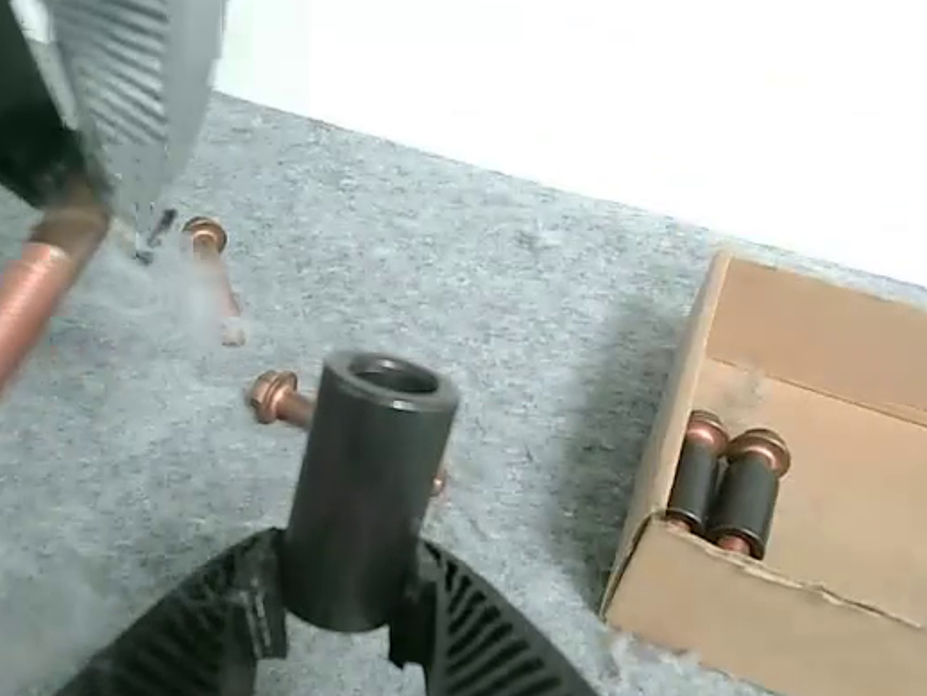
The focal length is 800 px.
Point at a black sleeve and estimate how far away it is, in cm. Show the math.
Pixel: (365, 478)
Edges: (335, 630), (397, 356)
Apparent size = √((397 - 335)² + (630 - 356)²) = 281 px
Physical size ≈ 4.0 cm
Depth = focal length × physical size / apparent size = 800 × 4.0 / 281 = 11.4 cm
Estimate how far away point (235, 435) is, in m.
0.276
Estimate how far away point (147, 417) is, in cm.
27.8
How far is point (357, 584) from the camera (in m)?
0.111
